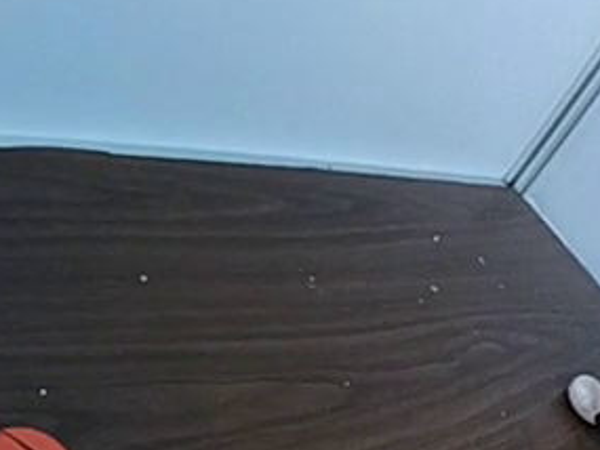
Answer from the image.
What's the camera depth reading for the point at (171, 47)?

The camera is 0.540 m from the point at (171, 47).

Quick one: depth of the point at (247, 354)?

Around 0.450 m.

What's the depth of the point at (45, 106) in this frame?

It's roughly 0.515 m from the lens.

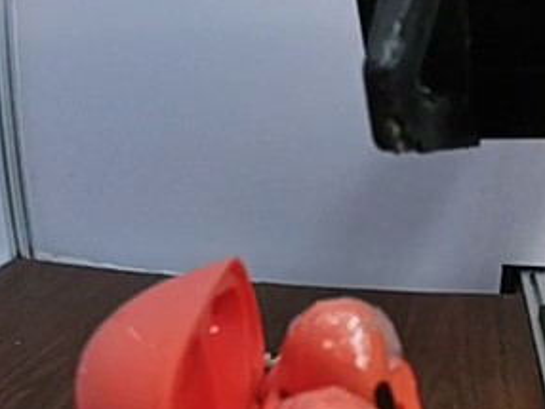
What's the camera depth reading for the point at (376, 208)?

The camera is 0.800 m from the point at (376, 208).

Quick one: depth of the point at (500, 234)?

Around 0.769 m.

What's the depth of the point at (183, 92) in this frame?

It's roughly 0.823 m from the lens.

